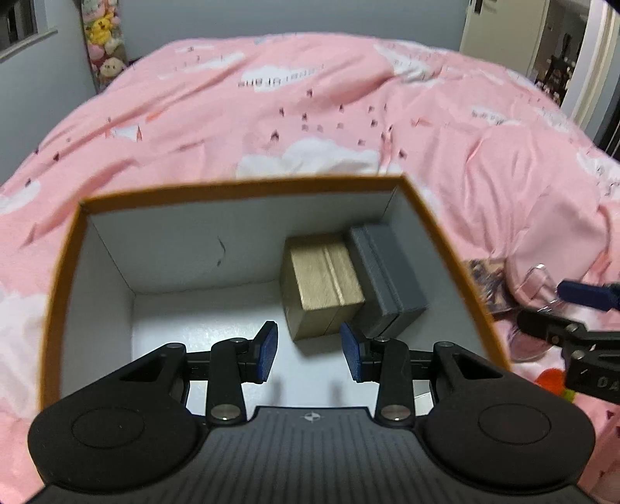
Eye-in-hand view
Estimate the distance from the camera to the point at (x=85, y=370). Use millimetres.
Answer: 114 mm.
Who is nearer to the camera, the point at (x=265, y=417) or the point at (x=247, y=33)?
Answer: The point at (x=265, y=417), it seems.
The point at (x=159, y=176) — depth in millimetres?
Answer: Around 265 mm.
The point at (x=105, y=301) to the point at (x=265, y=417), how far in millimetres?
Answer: Close to 164 mm.
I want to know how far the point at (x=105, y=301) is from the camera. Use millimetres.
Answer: 159 mm or so.
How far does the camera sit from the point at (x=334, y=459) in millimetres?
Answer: I'd say 47 mm.
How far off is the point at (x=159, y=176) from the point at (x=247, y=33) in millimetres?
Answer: Best guess: 1799 mm.
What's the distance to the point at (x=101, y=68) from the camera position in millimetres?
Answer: Its depth is about 1215 mm.
